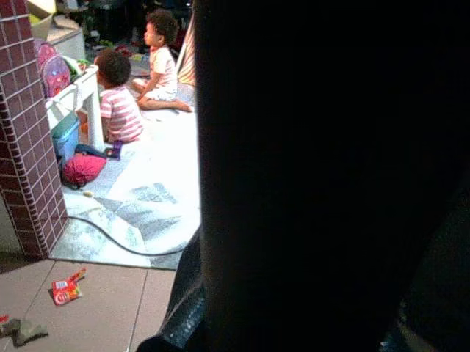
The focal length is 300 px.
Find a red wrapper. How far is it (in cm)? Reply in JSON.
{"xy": [66, 290], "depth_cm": 88.4}
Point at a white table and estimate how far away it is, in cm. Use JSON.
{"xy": [77, 99], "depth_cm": 111.0}
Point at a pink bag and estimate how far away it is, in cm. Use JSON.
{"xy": [83, 166], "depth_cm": 123.8}
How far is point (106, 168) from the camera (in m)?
1.371
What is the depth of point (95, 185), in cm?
127.1
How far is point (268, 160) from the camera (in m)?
0.064
